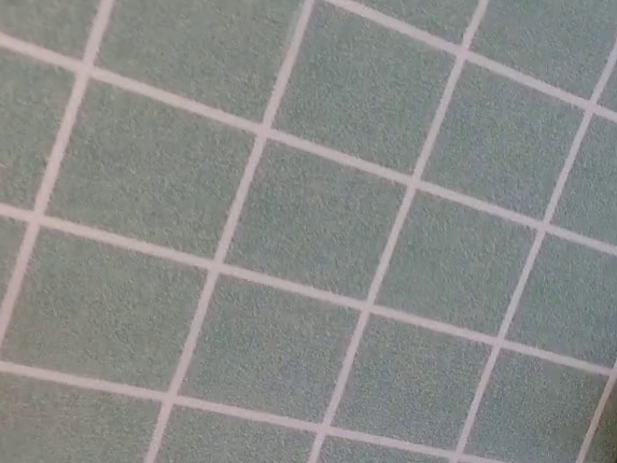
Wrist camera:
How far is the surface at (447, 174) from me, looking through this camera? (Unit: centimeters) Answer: 28.8
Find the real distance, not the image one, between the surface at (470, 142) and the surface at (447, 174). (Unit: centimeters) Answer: 1.2
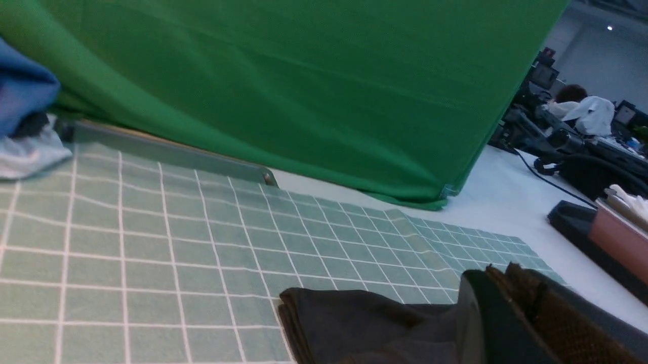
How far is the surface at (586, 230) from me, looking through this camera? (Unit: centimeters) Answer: 112.0
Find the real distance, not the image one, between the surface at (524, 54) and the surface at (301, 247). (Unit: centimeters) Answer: 51.5
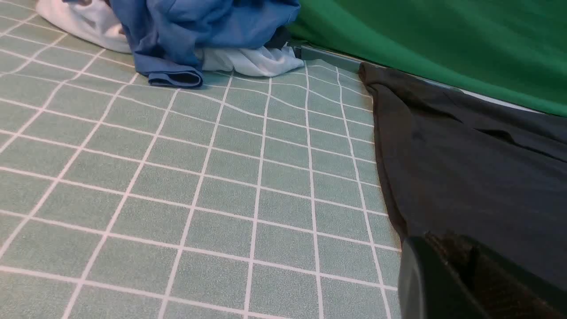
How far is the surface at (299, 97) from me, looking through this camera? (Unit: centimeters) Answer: 50.2
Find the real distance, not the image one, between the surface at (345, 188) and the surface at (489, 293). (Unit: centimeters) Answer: 28.9
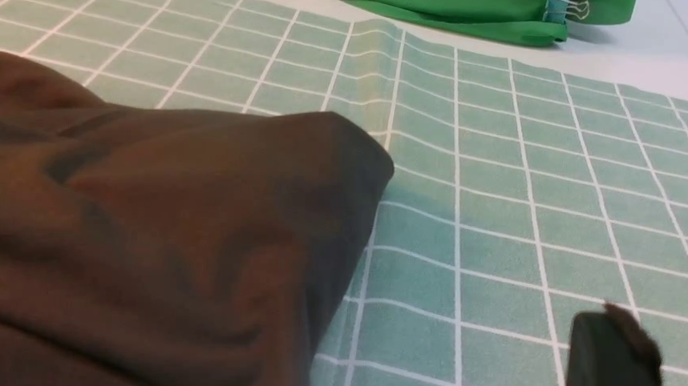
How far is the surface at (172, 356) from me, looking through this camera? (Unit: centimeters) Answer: 26.3
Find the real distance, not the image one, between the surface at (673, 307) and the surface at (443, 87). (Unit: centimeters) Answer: 24.2
